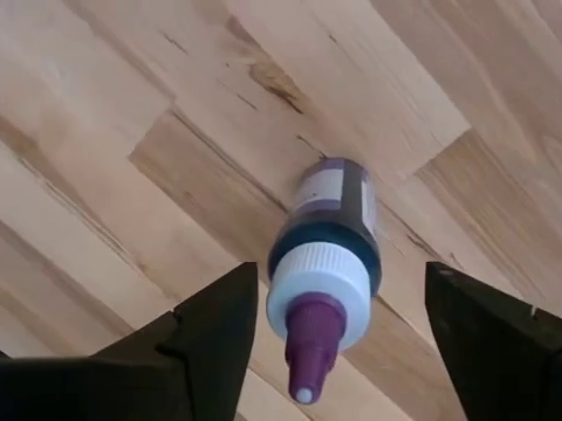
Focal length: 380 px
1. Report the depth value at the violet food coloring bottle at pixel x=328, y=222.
Around 0.104 m.
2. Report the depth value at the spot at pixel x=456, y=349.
Around 0.084 m.
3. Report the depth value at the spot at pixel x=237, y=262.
Around 0.197 m.
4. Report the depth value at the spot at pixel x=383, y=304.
Around 0.187 m.
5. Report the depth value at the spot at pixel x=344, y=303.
Around 0.089 m.
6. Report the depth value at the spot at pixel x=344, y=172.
Around 0.148 m.
